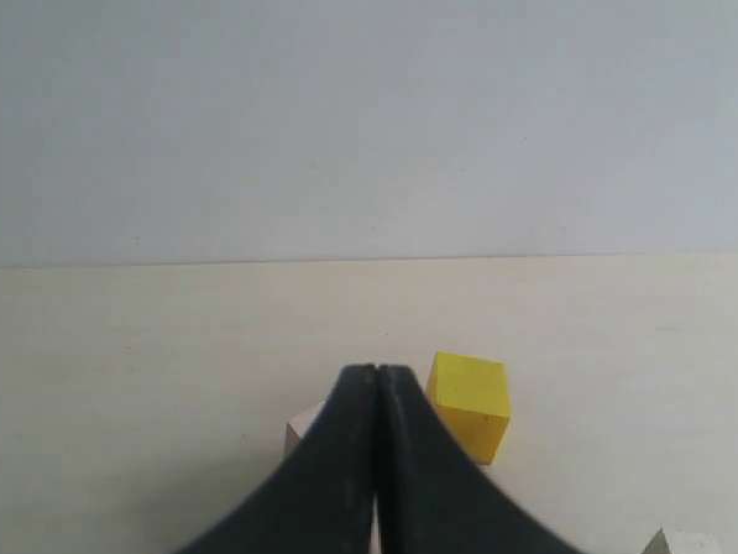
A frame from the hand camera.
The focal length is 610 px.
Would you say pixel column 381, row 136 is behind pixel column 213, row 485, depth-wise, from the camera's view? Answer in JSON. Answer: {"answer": true}
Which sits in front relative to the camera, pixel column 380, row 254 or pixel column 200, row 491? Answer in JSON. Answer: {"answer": "pixel column 200, row 491"}
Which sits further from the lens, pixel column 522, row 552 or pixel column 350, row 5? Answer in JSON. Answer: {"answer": "pixel column 350, row 5"}
